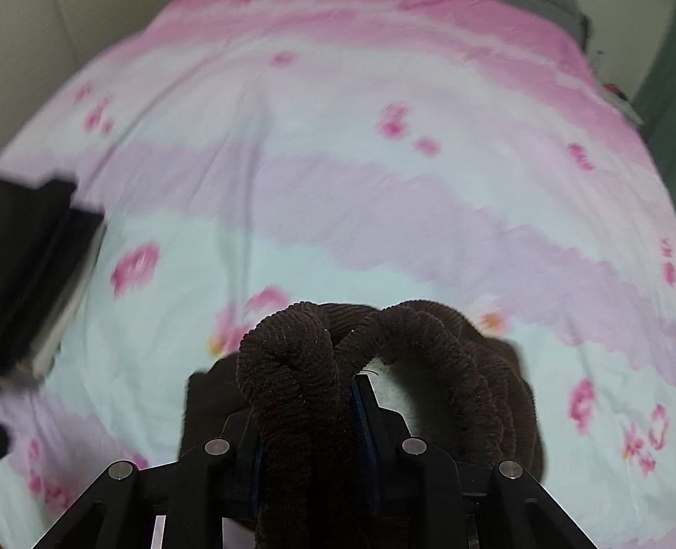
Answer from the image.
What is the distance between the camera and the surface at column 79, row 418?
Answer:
255 millimeters
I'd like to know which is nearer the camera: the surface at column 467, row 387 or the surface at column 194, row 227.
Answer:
the surface at column 467, row 387
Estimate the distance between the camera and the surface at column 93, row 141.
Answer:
427 millimeters
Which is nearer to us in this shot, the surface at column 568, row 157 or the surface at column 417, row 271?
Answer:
the surface at column 417, row 271
